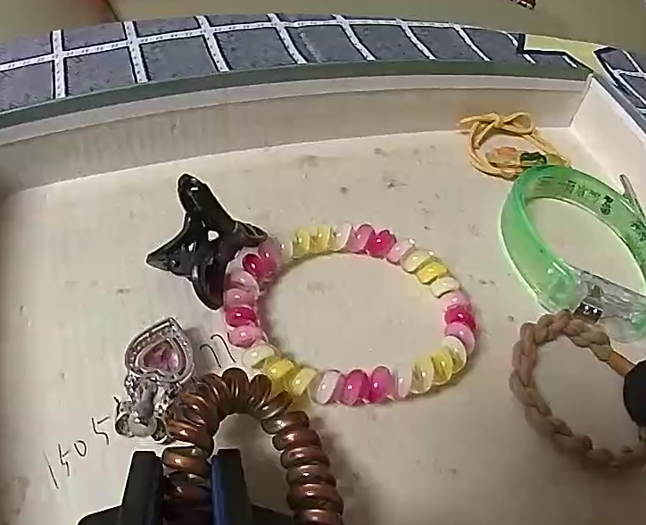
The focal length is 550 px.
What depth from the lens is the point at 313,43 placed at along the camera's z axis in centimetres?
27.9

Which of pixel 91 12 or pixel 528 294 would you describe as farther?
pixel 91 12

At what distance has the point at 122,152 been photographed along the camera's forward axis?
18.3 cm

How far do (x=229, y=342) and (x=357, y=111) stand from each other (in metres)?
0.109

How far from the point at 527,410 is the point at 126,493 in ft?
0.369

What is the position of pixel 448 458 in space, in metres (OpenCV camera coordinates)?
(0.035, 0.050, 0.137)

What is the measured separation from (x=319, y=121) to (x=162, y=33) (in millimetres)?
121

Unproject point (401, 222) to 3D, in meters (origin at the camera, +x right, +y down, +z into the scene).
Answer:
(0.027, -0.014, 0.190)

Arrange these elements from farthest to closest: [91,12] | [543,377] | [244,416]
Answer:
1. [91,12]
2. [543,377]
3. [244,416]

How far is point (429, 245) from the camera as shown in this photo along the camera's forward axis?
186 millimetres

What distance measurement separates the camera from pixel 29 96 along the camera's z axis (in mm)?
225

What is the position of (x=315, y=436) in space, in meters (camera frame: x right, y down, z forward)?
(-0.001, 0.041, 0.128)

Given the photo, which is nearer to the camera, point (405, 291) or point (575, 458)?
point (575, 458)

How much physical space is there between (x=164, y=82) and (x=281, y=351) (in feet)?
0.318

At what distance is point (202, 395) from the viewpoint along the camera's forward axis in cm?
12.1

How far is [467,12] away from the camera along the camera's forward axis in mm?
553

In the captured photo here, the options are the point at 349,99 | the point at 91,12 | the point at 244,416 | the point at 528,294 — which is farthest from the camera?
the point at 91,12

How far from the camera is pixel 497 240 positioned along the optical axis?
194mm

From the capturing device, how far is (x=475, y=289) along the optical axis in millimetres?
177

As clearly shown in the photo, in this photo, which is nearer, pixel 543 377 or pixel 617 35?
pixel 543 377

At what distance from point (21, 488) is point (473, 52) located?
1.029ft

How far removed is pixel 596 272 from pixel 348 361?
0.112 metres

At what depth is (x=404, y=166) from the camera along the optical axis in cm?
21.1
